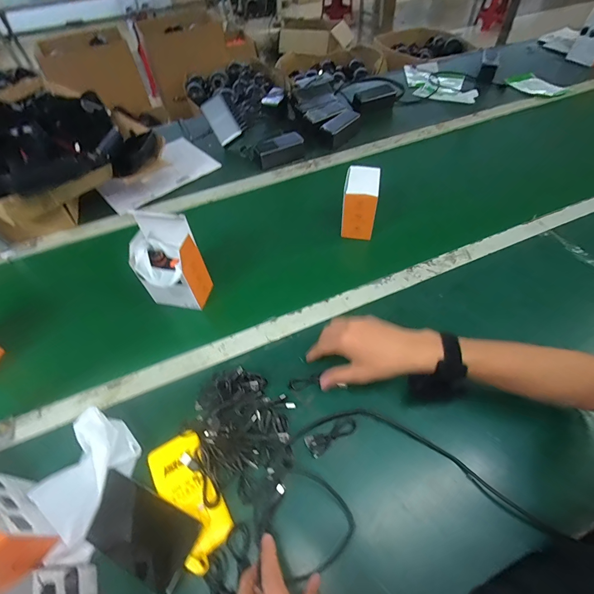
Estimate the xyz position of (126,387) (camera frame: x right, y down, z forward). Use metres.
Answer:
(-0.272, 0.144, 0.518)

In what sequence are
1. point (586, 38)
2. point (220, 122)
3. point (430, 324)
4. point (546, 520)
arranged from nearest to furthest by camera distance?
point (546, 520)
point (430, 324)
point (220, 122)
point (586, 38)

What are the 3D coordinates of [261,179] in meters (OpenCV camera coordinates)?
(-0.094, -0.313, 0.863)

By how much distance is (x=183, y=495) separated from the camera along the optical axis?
0.41 m

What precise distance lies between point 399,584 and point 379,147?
0.95m

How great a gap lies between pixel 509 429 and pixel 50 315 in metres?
0.98

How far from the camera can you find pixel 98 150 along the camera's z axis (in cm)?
70.6

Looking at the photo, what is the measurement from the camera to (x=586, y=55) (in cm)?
117.4

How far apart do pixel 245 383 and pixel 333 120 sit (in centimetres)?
77.6

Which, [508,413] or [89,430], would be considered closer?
[89,430]

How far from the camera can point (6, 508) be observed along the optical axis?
13.57 inches

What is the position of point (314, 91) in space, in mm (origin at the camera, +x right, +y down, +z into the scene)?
(55, -633, 1003)

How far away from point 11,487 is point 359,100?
1.18 m

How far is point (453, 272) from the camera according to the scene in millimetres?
621

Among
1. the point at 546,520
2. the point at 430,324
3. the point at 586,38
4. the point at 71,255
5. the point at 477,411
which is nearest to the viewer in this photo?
the point at 546,520

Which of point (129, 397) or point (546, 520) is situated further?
point (129, 397)

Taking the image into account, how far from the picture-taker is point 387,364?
43.1 cm

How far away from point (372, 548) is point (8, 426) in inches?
21.11

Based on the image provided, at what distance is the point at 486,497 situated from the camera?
1.337 ft

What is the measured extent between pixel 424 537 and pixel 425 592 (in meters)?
0.05

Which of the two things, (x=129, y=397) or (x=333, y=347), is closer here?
(x=333, y=347)

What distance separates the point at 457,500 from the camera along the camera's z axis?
1.352ft

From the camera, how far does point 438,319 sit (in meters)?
0.59
